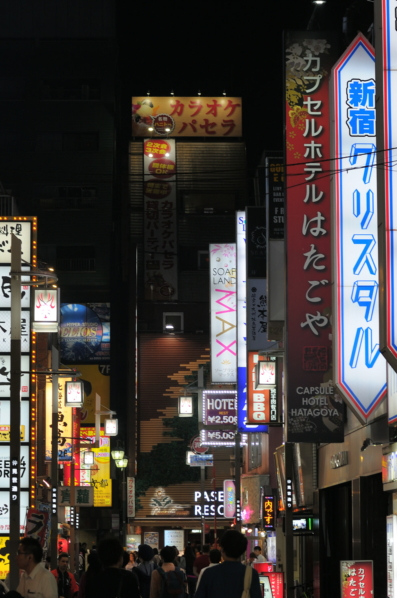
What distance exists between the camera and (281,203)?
1056 inches

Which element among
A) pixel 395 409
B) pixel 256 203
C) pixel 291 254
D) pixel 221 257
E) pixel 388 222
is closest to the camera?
pixel 388 222

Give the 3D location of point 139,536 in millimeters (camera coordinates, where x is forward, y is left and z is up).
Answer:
(61366, 3347, -13460)

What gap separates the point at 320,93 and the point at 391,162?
782 cm

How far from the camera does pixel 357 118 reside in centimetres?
2100

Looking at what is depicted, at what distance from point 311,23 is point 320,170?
17.5 feet

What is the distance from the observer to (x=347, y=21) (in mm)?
24727

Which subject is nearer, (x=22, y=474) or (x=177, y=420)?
(x=22, y=474)

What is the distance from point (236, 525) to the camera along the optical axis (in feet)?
131

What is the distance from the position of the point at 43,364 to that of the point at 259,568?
17837 millimetres

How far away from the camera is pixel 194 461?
49.4 m

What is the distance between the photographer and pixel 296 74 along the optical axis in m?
23.3

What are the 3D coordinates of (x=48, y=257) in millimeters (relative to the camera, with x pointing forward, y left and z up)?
(68056, 9347, 2563)

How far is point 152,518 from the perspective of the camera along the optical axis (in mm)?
66966

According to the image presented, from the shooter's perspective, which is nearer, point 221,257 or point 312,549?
point 312,549

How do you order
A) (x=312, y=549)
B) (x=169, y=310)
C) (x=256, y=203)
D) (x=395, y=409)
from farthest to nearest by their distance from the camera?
1. (x=169, y=310)
2. (x=256, y=203)
3. (x=312, y=549)
4. (x=395, y=409)

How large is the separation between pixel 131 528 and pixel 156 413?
7.42 metres

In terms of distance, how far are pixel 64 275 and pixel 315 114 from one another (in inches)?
1797

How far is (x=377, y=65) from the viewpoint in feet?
52.8

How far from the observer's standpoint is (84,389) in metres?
63.8

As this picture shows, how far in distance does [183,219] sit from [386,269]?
193 feet

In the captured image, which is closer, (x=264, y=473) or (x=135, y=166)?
(x=264, y=473)

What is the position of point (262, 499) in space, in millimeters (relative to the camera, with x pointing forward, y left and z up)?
(38073, -2232, -7018)
